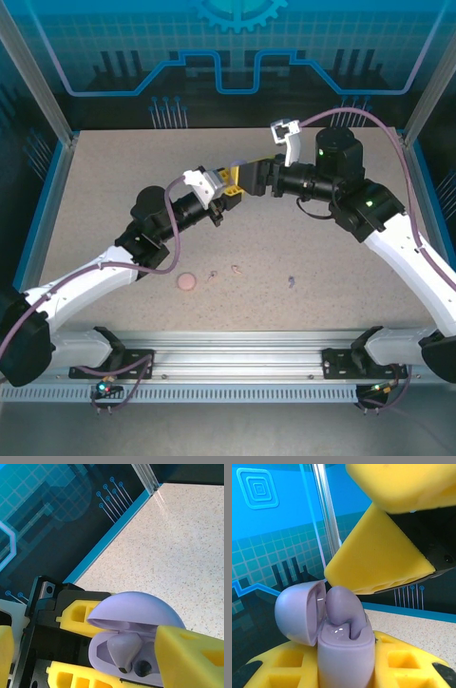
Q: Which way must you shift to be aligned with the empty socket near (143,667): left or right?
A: right
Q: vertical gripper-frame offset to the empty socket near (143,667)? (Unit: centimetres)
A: 2.5 cm down
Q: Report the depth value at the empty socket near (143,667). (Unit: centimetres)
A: 10.8 cm
